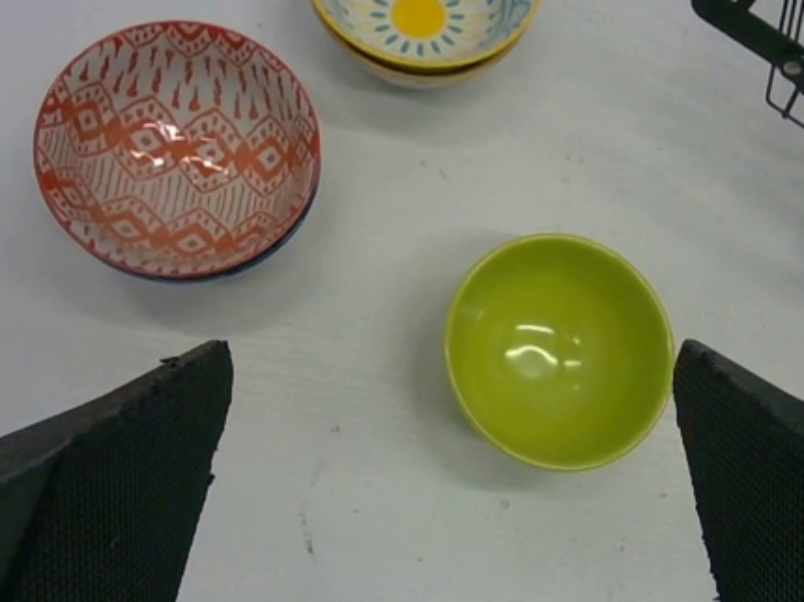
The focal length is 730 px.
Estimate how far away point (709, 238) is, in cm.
44.4
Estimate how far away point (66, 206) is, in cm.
30.6
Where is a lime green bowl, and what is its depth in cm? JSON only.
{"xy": [558, 335], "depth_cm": 38.4}
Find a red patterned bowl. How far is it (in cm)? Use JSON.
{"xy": [176, 143], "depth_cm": 36.2}
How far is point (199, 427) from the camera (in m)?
0.124
